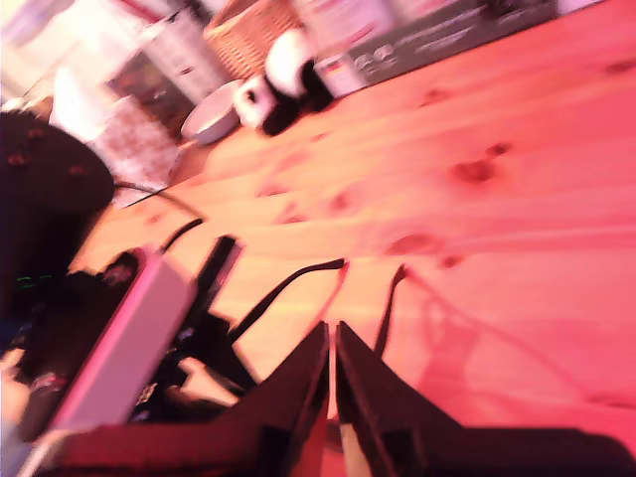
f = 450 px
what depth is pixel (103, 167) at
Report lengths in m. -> 0.205 m, roughly.
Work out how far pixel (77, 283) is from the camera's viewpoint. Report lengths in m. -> I'd say 0.207 m.
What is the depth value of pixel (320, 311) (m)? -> I'd estimate 0.369 m.
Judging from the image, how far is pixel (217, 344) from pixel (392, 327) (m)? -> Close to 0.128 m.
